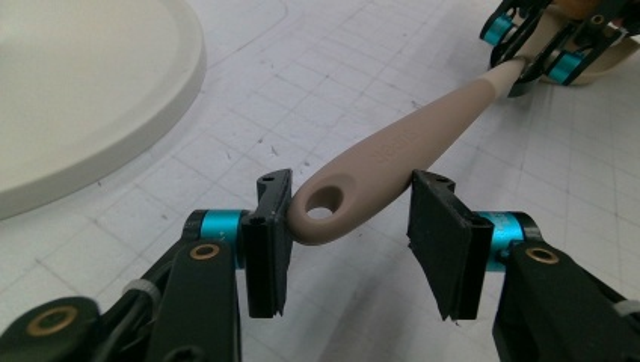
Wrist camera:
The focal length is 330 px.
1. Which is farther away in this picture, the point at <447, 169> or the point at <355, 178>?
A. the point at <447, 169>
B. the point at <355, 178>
A
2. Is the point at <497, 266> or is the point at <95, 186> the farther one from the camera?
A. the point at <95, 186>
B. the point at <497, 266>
A
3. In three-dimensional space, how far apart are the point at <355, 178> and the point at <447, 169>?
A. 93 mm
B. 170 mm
A
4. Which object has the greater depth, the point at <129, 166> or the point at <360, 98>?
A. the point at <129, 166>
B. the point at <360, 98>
B
